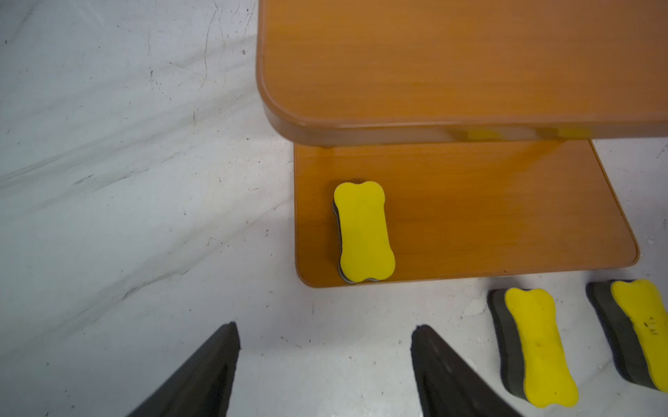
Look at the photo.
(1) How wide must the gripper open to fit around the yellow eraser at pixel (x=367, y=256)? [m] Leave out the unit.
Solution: 0.036
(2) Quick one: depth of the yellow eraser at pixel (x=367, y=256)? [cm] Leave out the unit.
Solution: 17.0
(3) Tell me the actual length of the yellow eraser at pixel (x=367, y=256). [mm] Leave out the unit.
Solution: 68
